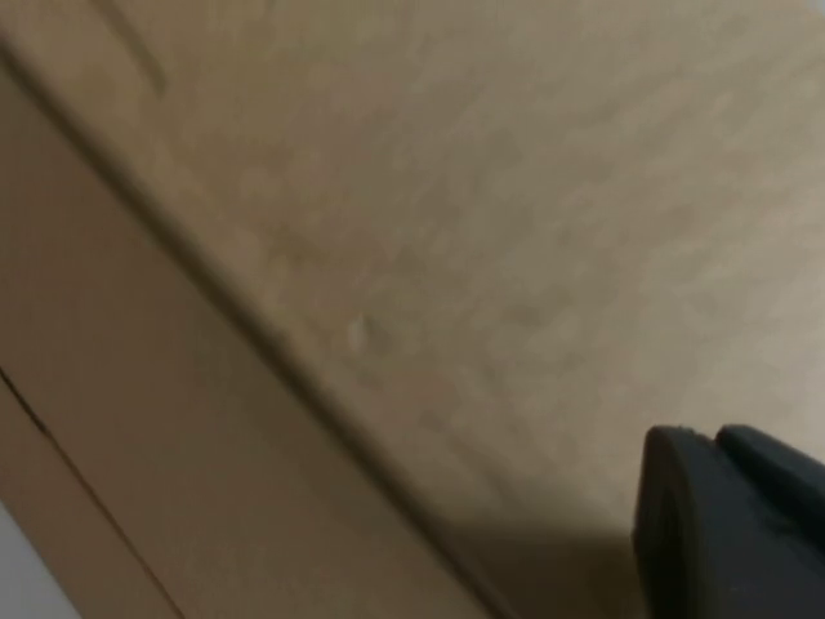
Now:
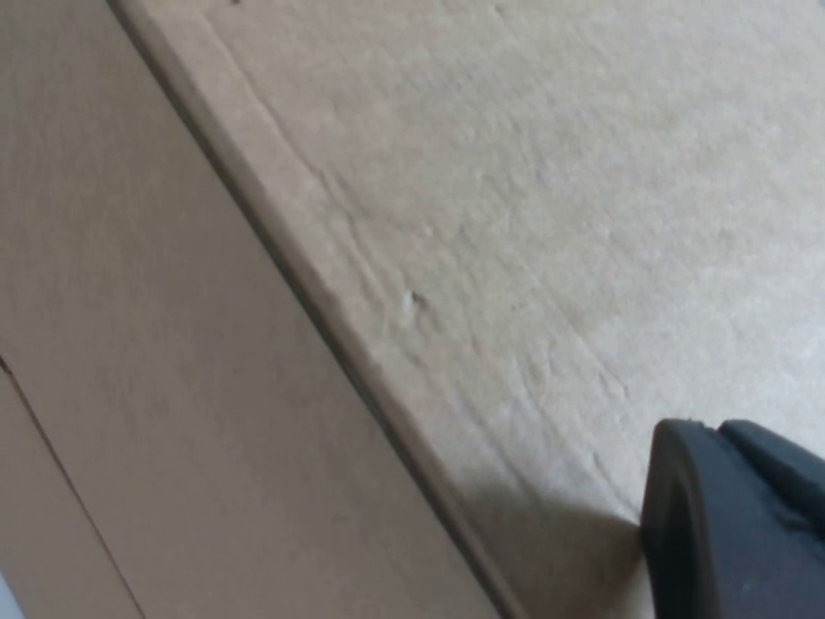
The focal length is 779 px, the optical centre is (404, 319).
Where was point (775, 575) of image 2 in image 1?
on the gripper
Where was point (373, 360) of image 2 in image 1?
[327, 387]
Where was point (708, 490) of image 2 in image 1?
on the gripper
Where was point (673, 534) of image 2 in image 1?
on the gripper
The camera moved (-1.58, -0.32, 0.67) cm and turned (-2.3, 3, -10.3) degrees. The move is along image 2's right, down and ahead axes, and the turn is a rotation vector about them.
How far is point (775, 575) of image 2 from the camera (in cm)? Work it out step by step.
Same point in image 1: it moves with the camera, so can't triangulate
Depth by eye ≈ 6.6 cm
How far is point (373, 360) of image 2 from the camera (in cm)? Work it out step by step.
Same point in image 1: (327, 387)
Lens distortion: small
With the camera's turn undone = (327, 387) rotated by (2.3, -3, 10.3) degrees = (278, 338)
Disparity in x = 278 - 373 = -95 px
Pixels from centre = 278 - 404 = -126 px
Depth = (focal length * move right - pixels from centre * move ahead) / disparity = (779 * (-1.58) - (-126) * 0.67) / (-95) = (-1230.82 - (-84.42)) / (-95) = -1146.4 / (-95) = 12.1 cm
